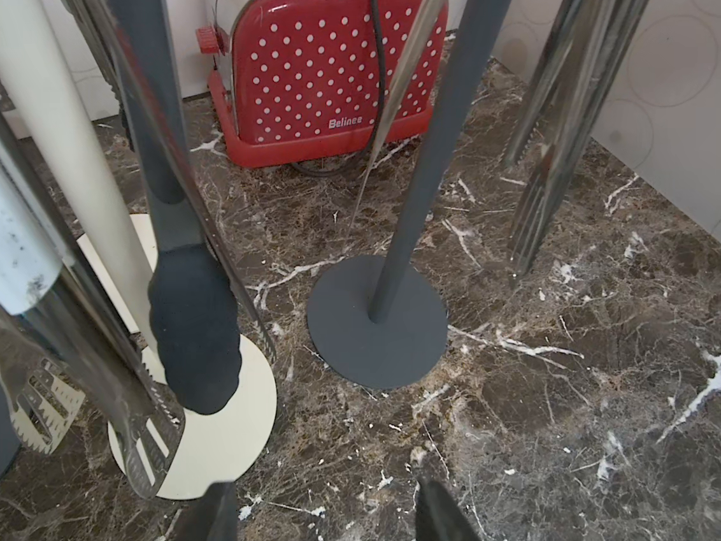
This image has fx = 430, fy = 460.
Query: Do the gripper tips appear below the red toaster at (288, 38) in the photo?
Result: Yes.
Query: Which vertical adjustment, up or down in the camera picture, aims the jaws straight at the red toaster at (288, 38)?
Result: The gripper should go up.
